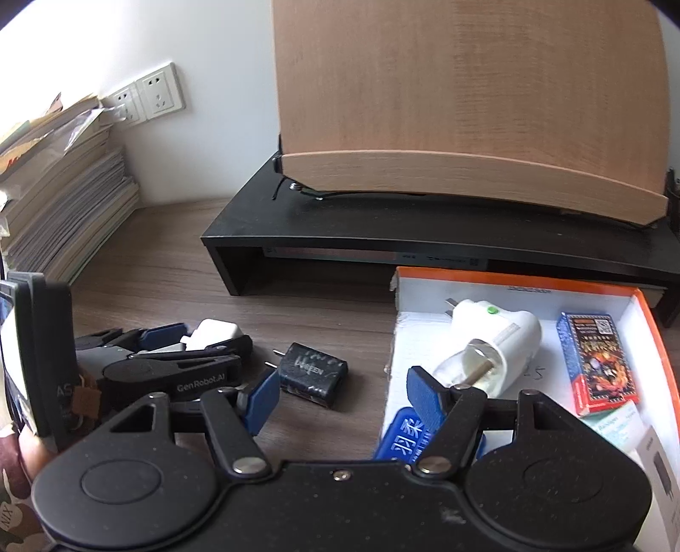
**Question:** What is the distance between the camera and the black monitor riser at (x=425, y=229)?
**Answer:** ~22.6cm

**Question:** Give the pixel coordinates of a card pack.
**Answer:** (x=595, y=357)

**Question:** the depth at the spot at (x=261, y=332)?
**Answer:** ~27.5cm

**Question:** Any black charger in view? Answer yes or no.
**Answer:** yes

